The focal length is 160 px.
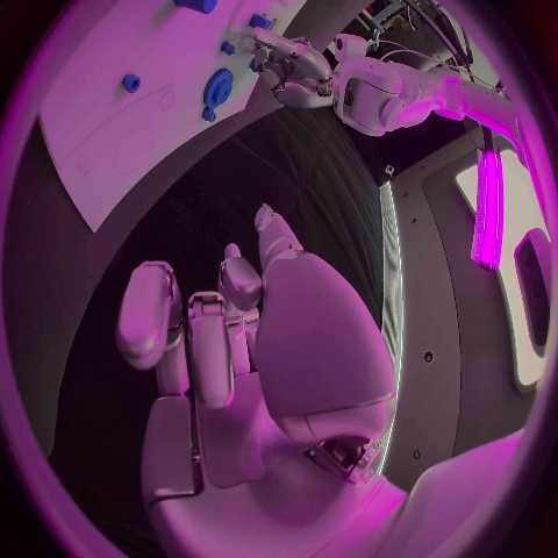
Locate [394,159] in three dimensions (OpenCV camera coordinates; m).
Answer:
(2.290, -1.824, 2.150)

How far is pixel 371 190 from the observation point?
203.3cm

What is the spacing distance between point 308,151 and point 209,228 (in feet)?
3.213

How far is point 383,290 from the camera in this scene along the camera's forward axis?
135.6 centimetres

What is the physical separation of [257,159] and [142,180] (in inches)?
25.07

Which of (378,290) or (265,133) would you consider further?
(378,290)

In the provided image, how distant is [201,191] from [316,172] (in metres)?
0.868

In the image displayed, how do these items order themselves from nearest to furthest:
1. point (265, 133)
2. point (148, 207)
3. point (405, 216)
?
point (148, 207), point (265, 133), point (405, 216)

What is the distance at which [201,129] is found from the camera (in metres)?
0.223

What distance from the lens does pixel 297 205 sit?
0.795 meters

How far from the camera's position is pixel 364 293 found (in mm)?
1083

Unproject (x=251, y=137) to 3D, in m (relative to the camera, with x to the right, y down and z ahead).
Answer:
(-0.124, -0.602, 0.703)

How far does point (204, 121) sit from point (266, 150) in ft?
2.088

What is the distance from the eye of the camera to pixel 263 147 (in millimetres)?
737

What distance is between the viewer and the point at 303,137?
1071 millimetres

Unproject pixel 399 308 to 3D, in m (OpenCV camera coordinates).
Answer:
(1.242, 0.240, 1.266)

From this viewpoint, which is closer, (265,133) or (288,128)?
(265,133)

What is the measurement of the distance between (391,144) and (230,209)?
3.287 meters

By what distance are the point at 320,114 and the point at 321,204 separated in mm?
1536

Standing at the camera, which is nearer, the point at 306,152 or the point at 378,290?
the point at 306,152

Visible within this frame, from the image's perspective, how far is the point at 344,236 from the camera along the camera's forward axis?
1.055 metres

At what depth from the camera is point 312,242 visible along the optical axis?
81.2 centimetres

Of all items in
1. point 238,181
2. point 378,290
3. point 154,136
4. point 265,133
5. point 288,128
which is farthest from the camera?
point 378,290
